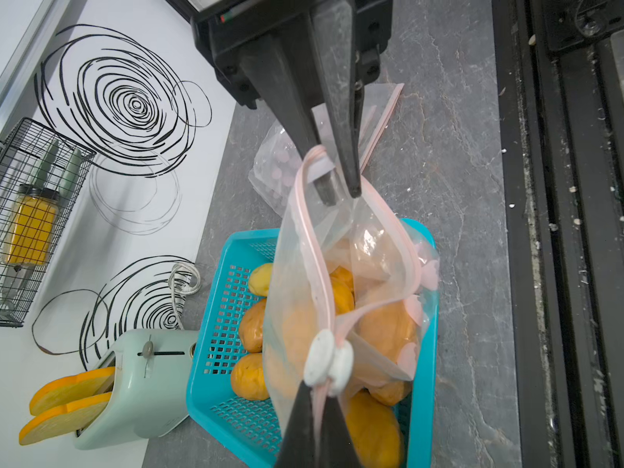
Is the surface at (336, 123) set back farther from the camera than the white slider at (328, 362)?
Yes
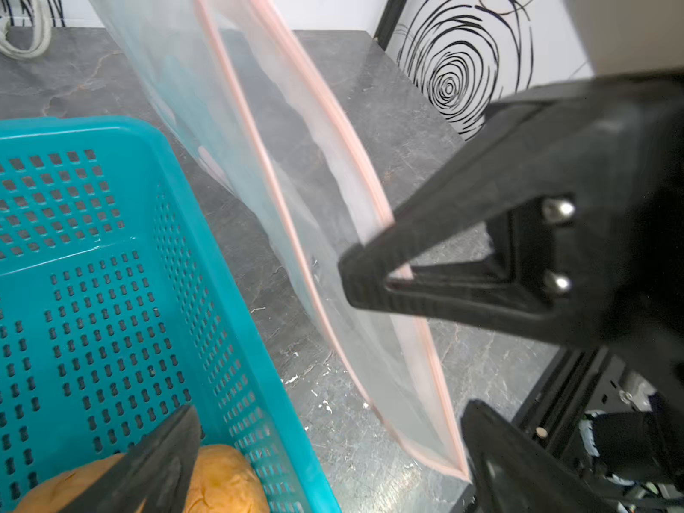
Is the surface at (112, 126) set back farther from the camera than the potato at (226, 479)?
Yes
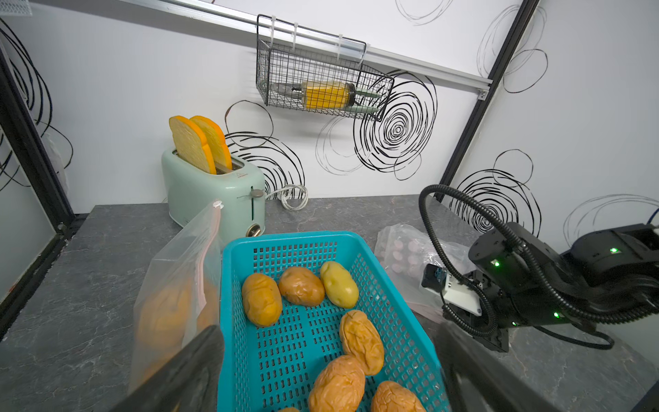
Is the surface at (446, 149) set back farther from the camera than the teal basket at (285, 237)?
Yes
